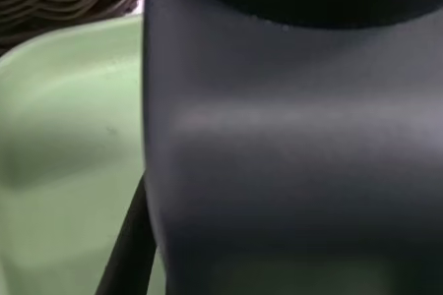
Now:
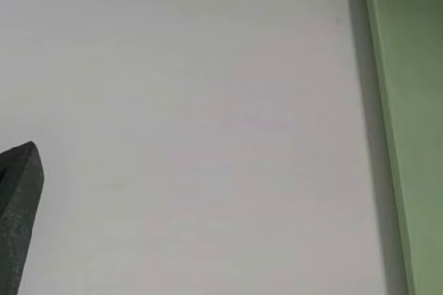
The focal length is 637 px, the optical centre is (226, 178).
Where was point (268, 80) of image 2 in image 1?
out of view
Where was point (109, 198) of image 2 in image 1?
out of view
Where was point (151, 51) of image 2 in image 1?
out of view
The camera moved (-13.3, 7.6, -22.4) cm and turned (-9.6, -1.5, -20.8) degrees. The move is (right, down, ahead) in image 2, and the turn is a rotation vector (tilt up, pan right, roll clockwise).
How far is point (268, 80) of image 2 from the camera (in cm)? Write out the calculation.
Same point in image 1: out of view, so can't triangulate
Depth ≈ 34.9 cm
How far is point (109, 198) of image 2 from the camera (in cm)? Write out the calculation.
Same point in image 1: out of view, so can't triangulate
Depth ≈ 30.9 cm
